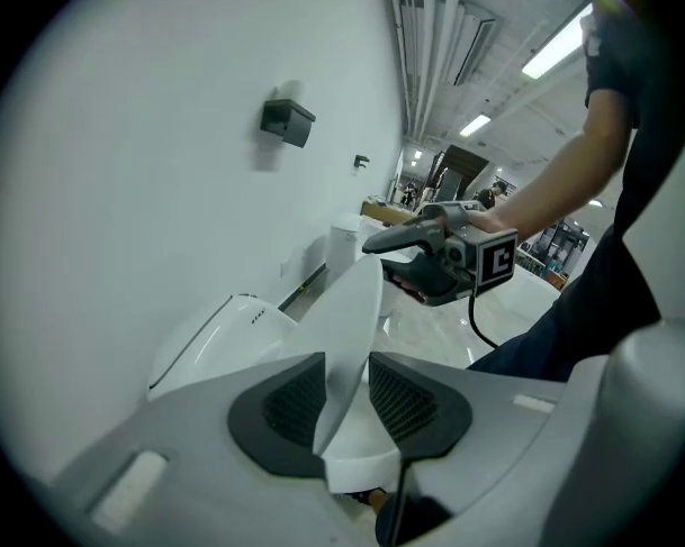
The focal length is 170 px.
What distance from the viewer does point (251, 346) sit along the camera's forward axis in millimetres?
366

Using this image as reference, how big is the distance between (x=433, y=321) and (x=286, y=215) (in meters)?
1.462

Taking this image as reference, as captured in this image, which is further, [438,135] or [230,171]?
[438,135]

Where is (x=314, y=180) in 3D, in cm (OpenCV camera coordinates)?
(-16.5, -54.2, 90.5)

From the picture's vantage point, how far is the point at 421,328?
4.277ft

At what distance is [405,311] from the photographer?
1446mm

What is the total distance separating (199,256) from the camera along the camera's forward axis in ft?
1.406

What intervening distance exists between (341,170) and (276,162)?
0.752 metres

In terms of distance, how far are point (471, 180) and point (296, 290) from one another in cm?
569.2

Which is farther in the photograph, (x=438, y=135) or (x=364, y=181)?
(x=438, y=135)

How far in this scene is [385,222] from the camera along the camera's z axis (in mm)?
1907

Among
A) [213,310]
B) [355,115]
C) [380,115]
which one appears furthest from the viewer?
[380,115]

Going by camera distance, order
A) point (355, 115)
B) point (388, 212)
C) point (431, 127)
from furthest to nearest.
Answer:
point (431, 127)
point (388, 212)
point (355, 115)

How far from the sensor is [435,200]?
14.234 feet

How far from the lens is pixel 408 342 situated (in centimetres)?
115.5

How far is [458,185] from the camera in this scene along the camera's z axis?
387.9 cm

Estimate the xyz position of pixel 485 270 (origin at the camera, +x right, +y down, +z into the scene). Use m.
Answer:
(0.153, -0.003, 0.149)

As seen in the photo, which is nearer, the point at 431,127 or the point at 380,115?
the point at 380,115

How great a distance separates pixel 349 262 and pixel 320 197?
472mm

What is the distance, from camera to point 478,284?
0.159m

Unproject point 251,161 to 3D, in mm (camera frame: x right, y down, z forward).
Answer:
(-309, -378, 472)

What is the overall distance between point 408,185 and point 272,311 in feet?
19.966

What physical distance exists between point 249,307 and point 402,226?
36.1 centimetres
